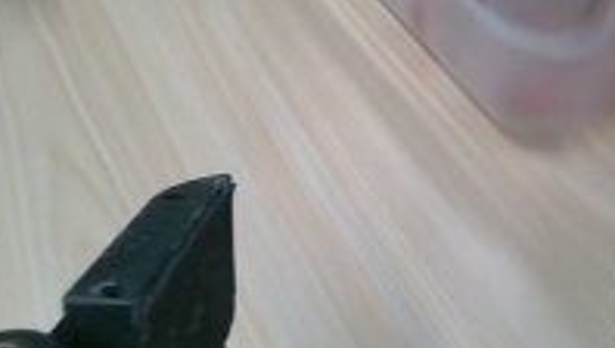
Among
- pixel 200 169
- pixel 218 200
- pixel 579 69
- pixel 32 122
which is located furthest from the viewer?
pixel 32 122

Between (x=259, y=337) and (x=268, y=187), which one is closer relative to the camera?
(x=259, y=337)

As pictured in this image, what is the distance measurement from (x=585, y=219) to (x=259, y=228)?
0.326ft

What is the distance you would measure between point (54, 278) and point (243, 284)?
0.193ft

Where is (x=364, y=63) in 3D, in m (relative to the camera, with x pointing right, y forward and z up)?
(0.022, 0.248, 0.041)

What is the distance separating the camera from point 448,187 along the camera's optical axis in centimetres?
21.0

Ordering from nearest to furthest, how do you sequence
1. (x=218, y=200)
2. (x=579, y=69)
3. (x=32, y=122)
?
(x=218, y=200)
(x=579, y=69)
(x=32, y=122)

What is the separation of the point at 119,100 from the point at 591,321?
0.18m

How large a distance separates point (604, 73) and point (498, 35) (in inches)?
1.22

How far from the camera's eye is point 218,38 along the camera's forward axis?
0.27 meters

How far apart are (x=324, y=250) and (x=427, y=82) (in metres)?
0.08

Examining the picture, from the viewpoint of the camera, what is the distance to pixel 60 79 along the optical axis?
264mm

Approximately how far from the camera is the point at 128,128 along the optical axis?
244 mm

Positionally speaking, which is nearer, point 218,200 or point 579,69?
point 218,200

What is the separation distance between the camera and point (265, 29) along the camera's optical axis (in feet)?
0.87

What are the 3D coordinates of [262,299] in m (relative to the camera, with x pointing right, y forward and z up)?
(-0.012, 0.196, -0.036)

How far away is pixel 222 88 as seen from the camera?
0.819 feet

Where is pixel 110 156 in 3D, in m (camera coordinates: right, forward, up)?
(-0.067, 0.237, 0.006)

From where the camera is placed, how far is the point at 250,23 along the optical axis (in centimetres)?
27.0

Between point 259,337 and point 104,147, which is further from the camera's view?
point 104,147

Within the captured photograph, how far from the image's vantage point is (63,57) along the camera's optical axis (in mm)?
272

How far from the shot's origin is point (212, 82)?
25.2 centimetres

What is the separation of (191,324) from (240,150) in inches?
5.94
